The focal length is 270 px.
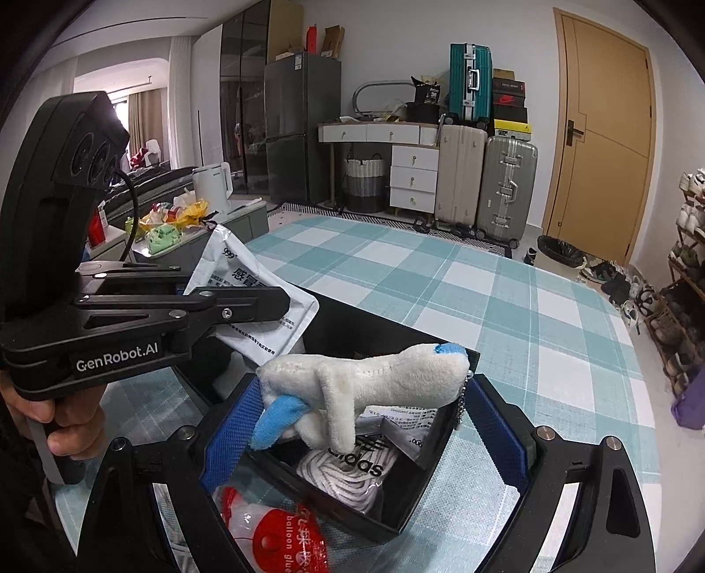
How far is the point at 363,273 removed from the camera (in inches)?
14.82

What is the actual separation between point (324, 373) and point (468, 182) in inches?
69.71

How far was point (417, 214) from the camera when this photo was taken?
74.05 inches

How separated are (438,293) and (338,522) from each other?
0.928 ft

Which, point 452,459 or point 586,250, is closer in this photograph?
point 452,459

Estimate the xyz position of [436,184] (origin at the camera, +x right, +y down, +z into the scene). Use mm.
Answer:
(474, -808, 1632)

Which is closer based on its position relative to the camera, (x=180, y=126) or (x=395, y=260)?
(x=395, y=260)

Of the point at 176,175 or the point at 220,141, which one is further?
the point at 220,141

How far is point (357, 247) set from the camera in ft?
1.482

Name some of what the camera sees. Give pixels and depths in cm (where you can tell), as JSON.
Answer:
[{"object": "red balloon-glue pack", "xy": [282, 537]}, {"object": "white plush toy", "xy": [366, 379], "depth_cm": 9.6}, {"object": "crumpled packet", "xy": [410, 422], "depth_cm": 14.6}]

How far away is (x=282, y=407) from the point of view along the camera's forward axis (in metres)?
0.100

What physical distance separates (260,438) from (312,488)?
3.0 centimetres

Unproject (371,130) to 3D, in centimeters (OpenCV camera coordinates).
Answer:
(3.9, -122.6, 161.0)

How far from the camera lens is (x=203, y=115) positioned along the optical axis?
2.108 meters

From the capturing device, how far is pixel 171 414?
17.6 cm

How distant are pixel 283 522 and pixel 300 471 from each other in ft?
0.116

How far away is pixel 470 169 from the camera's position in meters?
1.463

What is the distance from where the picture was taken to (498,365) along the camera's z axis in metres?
0.239
